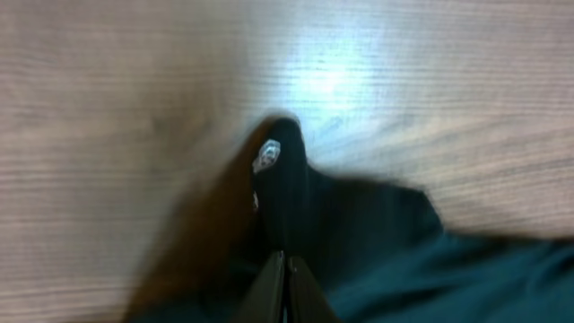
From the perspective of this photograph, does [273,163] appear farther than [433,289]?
No

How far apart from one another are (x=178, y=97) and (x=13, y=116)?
0.357ft

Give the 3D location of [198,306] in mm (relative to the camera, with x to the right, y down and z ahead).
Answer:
(-69, 112, 225)

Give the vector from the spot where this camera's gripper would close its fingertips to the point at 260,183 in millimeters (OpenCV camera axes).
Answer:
(-19, -18, 115)

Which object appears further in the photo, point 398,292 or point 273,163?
point 398,292

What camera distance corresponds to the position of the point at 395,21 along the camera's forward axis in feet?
0.66

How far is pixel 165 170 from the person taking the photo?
20.8cm

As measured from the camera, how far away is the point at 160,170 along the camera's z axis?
20.7 cm

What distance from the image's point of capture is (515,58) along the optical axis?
214mm

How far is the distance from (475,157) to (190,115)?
0.22 m

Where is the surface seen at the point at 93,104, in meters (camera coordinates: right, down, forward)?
(-0.131, -0.039, 0.195)

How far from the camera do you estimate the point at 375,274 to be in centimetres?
23.0

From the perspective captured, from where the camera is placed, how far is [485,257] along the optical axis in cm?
24.0

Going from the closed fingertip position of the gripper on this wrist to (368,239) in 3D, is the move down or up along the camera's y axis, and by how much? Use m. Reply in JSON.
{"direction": "down", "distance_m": 0.026}

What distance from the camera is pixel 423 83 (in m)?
0.21

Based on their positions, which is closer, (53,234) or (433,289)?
(53,234)

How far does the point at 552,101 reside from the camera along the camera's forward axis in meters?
0.22

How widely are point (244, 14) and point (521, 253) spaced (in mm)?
289

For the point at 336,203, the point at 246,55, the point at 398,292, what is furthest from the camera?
the point at 398,292

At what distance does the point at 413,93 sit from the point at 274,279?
18.7 centimetres

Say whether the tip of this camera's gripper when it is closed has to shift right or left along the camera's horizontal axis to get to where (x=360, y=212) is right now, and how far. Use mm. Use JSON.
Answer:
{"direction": "right", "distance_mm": 57}

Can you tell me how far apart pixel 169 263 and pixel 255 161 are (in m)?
0.10

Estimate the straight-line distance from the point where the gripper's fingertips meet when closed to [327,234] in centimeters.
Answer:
13.3

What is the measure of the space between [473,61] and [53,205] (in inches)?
12.62

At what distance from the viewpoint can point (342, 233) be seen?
223 mm

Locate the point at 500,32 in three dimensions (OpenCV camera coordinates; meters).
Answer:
(0.154, -0.094, 0.209)

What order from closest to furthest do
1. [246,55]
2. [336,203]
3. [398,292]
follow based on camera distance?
[246,55] < [336,203] < [398,292]
